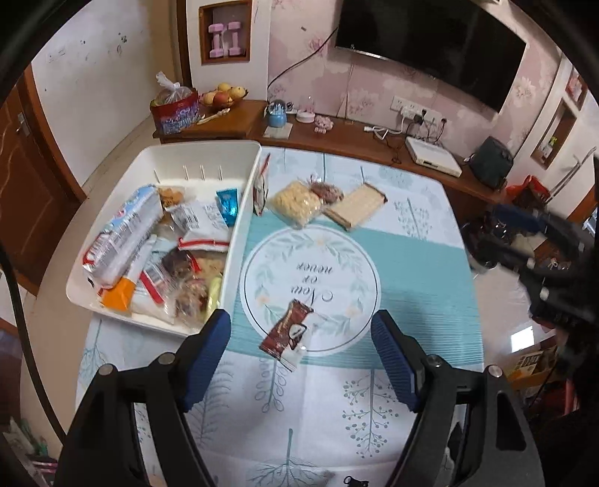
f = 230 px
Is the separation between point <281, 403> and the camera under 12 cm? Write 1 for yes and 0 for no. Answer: 0
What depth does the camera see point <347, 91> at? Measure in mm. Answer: 1066
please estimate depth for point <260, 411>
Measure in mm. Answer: 228
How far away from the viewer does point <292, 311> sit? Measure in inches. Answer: 11.8
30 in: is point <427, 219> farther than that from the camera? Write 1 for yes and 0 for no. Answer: 0
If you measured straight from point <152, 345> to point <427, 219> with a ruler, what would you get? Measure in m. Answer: 0.531
